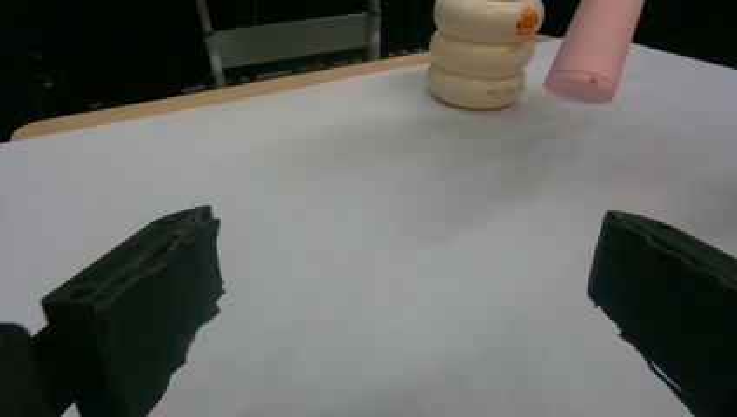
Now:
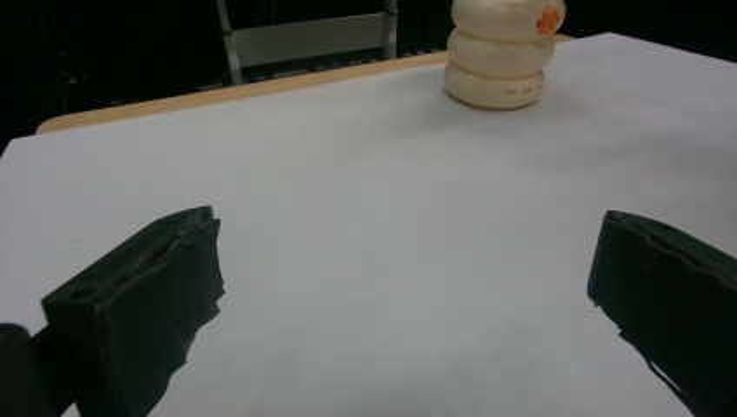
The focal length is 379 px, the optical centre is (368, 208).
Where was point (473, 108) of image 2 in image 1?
[457, 109]
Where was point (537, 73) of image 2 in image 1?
[518, 74]
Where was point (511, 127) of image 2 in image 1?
[495, 127]
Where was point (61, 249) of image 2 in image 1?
[43, 258]
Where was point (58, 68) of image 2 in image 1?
[33, 71]
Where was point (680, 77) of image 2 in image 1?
[655, 76]
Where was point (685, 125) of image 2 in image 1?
[660, 123]
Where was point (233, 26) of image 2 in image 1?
[215, 27]
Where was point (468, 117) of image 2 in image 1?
[452, 117]
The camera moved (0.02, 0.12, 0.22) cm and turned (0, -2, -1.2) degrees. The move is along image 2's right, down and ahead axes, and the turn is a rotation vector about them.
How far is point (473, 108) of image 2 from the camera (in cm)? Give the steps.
Match in image 1: (457, 109)
Lens distortion: small
Without the rotation = (457, 109) rotated by (0, 2, 1.2) degrees = (473, 110)
Parallax in y = 110 - 108 = 2 px, too small to triangulate
Depth ~ 38.3 cm
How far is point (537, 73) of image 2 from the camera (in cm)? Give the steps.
Match in image 1: (518, 74)
Lens distortion: small
Without the rotation = (518, 74) rotated by (0, 2, 1.2) degrees = (536, 75)
Parallax in y = 75 - 73 = 2 px, too small to triangulate
Depth ~ 36.7 cm
